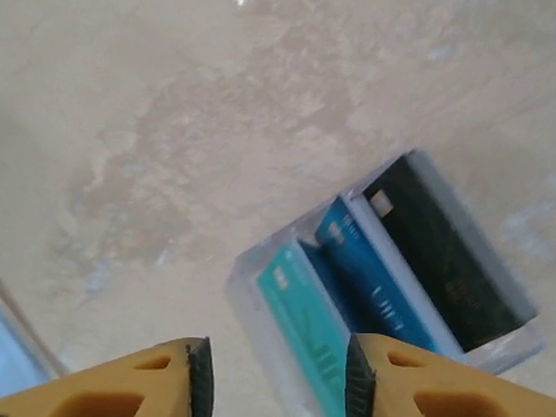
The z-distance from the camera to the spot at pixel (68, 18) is 375mm.
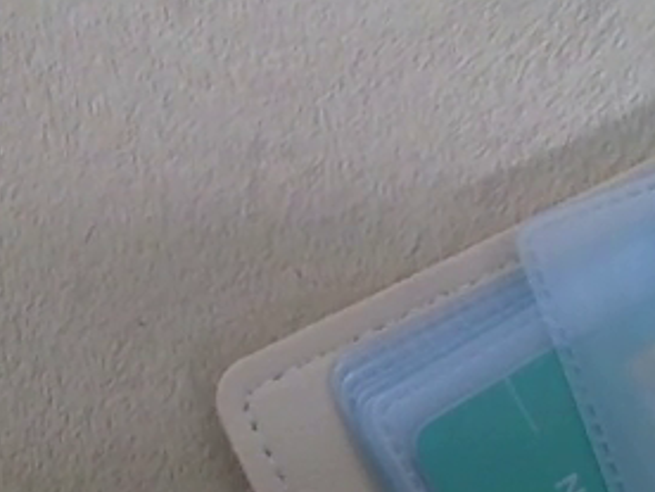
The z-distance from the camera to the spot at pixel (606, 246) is 98mm.
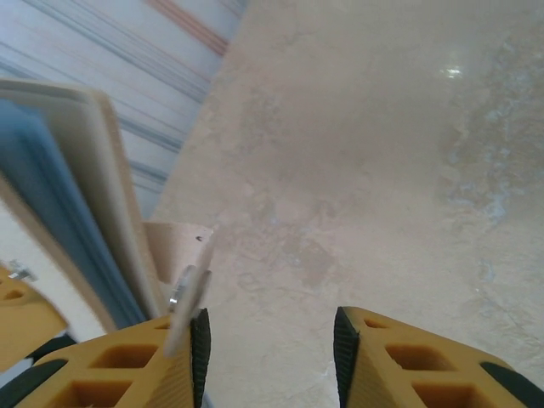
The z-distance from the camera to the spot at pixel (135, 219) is 92mm.
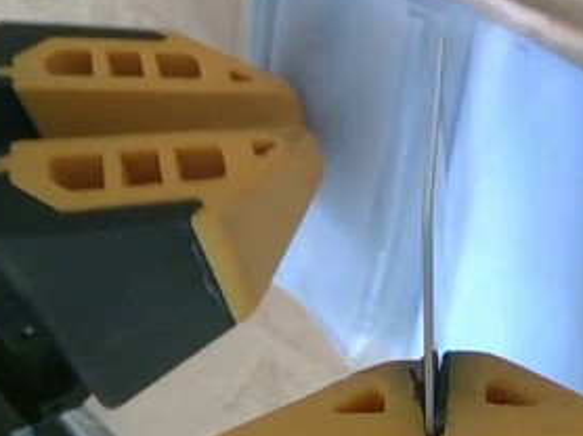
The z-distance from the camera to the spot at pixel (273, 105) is 200mm.
